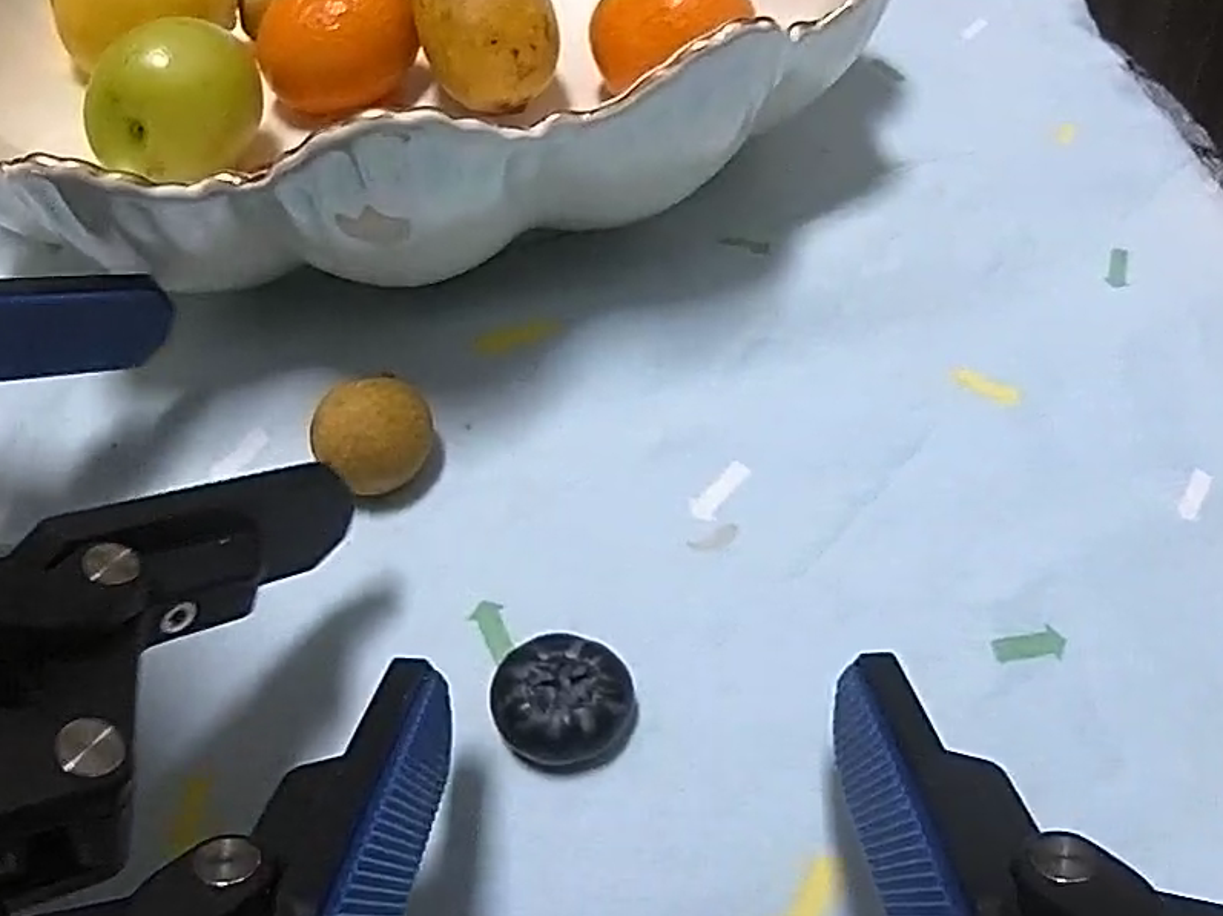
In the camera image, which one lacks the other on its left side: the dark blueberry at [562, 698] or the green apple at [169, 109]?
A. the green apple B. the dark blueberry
A
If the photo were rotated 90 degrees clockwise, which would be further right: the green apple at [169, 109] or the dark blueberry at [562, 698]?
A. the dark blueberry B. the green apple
B
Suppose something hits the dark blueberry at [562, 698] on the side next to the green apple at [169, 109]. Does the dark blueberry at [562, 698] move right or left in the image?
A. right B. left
A
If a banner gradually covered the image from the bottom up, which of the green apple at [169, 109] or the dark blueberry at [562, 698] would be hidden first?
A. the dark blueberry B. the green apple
A
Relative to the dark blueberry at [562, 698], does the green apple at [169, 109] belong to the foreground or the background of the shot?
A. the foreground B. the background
B
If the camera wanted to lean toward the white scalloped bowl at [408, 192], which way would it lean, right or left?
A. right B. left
B
